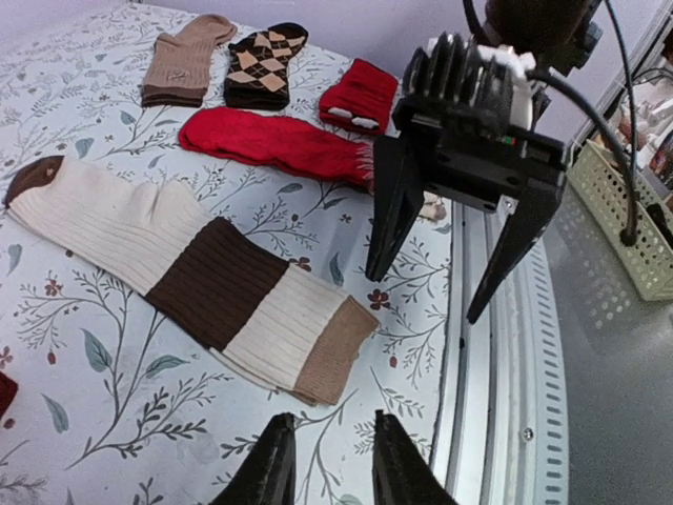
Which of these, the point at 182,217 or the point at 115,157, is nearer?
the point at 182,217

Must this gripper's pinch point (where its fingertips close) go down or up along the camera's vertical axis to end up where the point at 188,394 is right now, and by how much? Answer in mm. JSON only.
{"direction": "down", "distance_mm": 30}

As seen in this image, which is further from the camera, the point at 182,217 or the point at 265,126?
the point at 265,126

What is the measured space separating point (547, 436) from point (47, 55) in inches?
29.35

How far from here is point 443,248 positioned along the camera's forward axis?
0.320 metres

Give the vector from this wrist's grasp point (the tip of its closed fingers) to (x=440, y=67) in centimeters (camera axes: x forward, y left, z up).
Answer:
(1.1, -3.5, 11.1)

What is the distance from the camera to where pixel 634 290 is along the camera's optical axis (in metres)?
0.397

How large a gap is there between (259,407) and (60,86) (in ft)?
1.415

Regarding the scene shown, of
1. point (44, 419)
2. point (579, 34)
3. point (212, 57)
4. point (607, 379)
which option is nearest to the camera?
point (44, 419)

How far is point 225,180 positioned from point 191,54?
0.885ft

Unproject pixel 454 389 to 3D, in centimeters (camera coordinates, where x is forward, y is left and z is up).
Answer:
(22.9, -8.5, -10.0)

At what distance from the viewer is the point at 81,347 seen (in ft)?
0.563

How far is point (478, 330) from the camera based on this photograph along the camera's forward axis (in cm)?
26.9

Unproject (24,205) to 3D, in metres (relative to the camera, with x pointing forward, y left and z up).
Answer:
(0.202, 0.235, 0.032)

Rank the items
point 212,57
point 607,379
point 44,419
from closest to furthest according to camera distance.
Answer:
1. point 44,419
2. point 607,379
3. point 212,57

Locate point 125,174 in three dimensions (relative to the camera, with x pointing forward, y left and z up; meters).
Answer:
(0.267, 0.177, 0.063)

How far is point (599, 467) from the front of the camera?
206mm

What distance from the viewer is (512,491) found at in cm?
18.4

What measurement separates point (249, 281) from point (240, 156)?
0.134 m

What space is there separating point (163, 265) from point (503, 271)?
0.202m

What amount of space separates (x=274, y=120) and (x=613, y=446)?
46.2 cm

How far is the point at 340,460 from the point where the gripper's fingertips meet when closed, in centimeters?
11.0

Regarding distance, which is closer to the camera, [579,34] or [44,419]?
[44,419]

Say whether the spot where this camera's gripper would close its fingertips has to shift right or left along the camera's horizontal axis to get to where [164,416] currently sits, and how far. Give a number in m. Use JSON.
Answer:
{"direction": "left", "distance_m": 0.093}

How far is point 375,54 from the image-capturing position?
23.60 inches

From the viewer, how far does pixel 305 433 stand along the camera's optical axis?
7.26 inches

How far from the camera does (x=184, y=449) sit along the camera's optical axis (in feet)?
0.521
